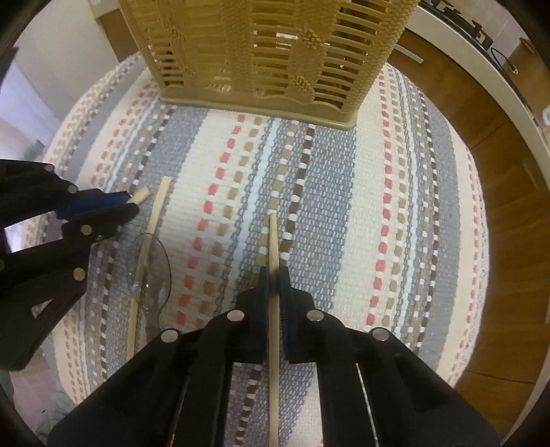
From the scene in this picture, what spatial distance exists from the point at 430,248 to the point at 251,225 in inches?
5.67

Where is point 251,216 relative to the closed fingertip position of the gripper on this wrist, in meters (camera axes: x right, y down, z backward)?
(-0.016, -0.041, -0.008)

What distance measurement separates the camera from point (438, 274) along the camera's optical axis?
0.437ft

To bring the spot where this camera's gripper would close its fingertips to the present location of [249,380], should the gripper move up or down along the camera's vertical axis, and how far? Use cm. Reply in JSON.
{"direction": "down", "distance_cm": 6.8}

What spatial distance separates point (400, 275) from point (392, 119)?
144 millimetres

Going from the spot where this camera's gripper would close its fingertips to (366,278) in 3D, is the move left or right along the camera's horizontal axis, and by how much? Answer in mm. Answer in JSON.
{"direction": "right", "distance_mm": 62}

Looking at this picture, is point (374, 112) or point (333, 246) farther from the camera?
point (374, 112)

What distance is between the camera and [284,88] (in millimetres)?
129

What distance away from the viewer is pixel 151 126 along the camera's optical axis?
15.2 cm

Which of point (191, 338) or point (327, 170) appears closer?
point (191, 338)

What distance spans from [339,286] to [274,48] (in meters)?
0.156

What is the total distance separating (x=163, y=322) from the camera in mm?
118

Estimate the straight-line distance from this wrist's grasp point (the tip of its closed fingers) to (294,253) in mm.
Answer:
21

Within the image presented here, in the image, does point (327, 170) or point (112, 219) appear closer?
point (112, 219)

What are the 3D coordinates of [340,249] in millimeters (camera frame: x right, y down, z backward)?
(44, 17, -135)

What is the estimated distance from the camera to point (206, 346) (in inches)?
2.40

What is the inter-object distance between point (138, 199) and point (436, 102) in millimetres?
484

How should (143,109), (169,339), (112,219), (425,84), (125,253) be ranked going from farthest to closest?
(425,84), (143,109), (125,253), (112,219), (169,339)

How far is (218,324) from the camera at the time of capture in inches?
2.85

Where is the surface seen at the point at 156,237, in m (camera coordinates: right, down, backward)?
(-0.081, 0.010, -0.131)

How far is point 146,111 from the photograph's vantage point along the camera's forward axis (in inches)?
6.16

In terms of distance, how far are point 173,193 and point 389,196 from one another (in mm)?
161

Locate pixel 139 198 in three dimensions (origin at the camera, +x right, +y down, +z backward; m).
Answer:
(-0.100, -0.019, -0.134)

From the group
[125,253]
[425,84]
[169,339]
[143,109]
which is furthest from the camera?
[425,84]

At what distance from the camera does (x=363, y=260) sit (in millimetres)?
134

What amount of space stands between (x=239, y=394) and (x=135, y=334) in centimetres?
8.6

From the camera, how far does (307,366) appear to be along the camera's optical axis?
11.7 centimetres
